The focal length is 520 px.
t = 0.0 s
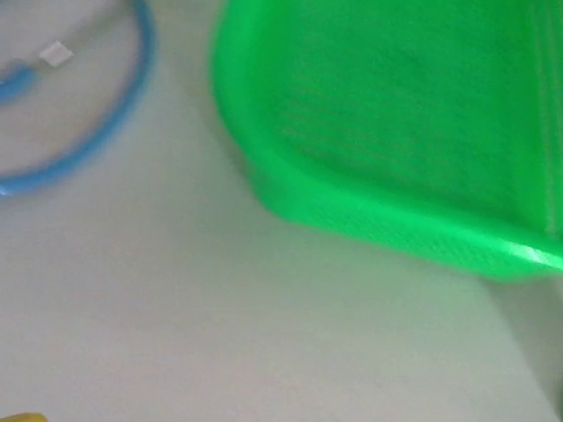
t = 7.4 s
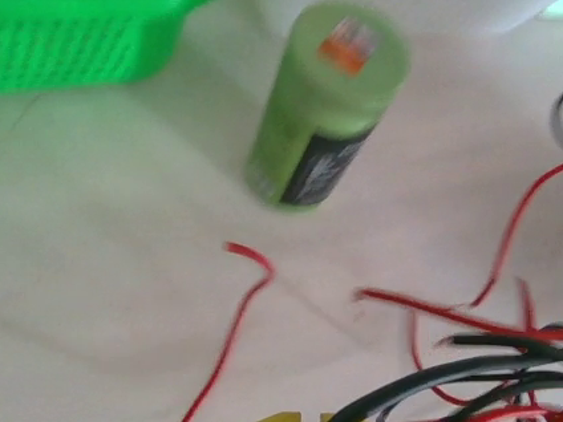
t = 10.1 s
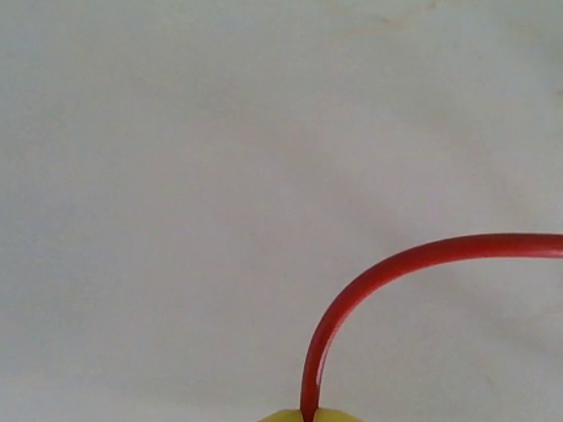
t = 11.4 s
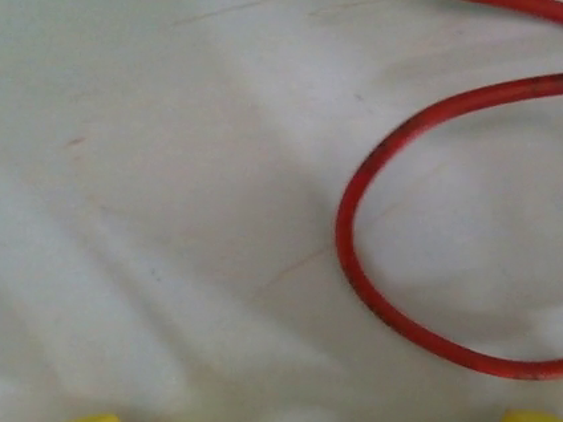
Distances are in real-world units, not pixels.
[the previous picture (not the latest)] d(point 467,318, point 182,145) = 94 mm.
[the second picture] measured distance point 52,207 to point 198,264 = 77 mm.
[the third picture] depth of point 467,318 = 135 mm.
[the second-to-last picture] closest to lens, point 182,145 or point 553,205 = Point 553,205.
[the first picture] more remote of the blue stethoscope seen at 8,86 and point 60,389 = The blue stethoscope seen at 8,86.
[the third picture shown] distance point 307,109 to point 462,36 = 47 mm.
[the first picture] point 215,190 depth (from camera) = 305 mm.
